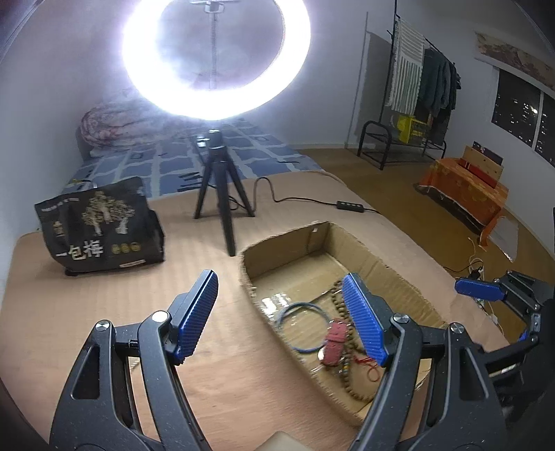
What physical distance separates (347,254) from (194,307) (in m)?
0.28

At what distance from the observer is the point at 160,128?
2.786 feet

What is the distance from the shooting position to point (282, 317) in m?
0.26

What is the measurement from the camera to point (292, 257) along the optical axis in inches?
13.17

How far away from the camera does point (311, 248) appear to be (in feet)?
1.15

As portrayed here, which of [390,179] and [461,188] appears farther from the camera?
[390,179]

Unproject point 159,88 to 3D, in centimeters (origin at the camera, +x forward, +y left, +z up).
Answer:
(21.5, 16.0, 17.7)

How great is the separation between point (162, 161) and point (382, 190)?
134.9 centimetres

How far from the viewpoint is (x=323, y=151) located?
1897mm

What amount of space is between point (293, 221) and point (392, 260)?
216 mm

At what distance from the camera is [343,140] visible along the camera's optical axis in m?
2.02

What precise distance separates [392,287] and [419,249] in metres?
0.21

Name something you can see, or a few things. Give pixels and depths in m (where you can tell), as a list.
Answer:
- black printed bag (97, 228): 0.243 m
- bangle (301, 326)

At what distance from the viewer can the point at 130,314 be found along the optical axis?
22.8 cm

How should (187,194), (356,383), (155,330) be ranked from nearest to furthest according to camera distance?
1. (155,330)
2. (356,383)
3. (187,194)

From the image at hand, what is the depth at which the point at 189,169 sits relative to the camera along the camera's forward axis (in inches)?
25.16

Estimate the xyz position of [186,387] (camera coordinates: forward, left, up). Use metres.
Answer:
(0.168, 0.104, -0.189)
